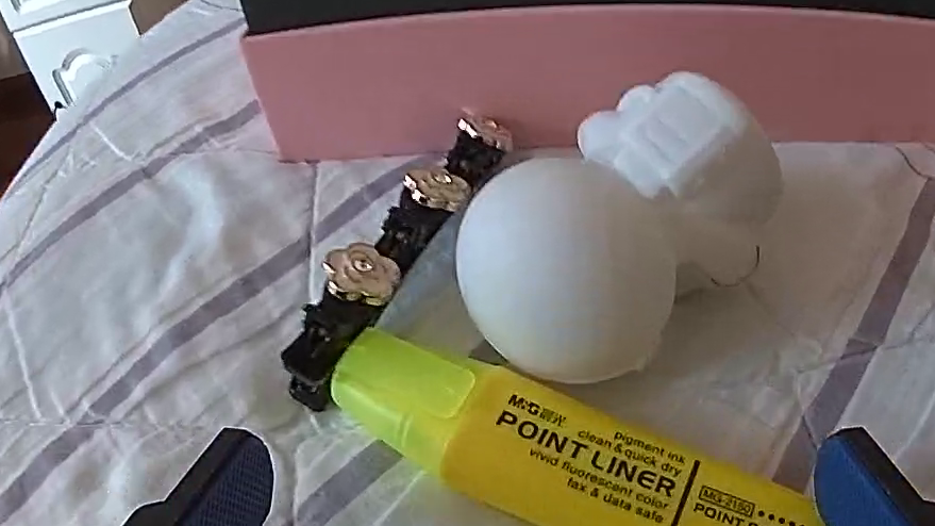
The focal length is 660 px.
From the lens, the yellow highlighter at (x=497, y=436) is about 11.5cm away.
From the image, the width of the white ball at (x=567, y=262) is estimated at 4.2cm.
